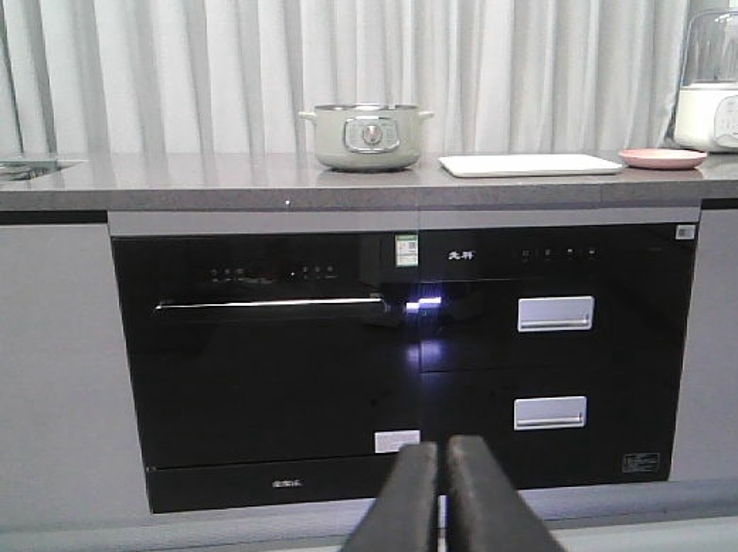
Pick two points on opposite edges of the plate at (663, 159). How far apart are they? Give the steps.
Real size ~ 17.4 cm
Edges: (623, 159), (704, 159)
Size in pixels = 704 - 623 = 81 px
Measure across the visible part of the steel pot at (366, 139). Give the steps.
Real size ~ 14.6 cm
Edges: (366, 104), (366, 170)
Size in pixels = 170 - 104 = 66 px
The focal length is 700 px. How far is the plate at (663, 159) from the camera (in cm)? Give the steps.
Distance from the camera = focal length * real size / size in pixels = 700 * 17.4 / 81 = 150.4 cm
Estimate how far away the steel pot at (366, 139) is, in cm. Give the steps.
Distance from the camera = focal length * real size / size in pixels = 700 * 14.6 / 66 = 154.8 cm
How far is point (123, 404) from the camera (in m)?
1.431
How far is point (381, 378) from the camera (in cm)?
149.1
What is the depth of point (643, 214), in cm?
144.7
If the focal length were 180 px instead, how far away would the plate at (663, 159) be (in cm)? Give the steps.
Distance from the camera = focal length * real size / size in pixels = 180 * 17.4 / 81 = 38.7 cm
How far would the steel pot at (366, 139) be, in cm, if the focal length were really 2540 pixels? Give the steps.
Distance from the camera = focal length * real size / size in pixels = 2540 * 14.6 / 66 = 561.9 cm
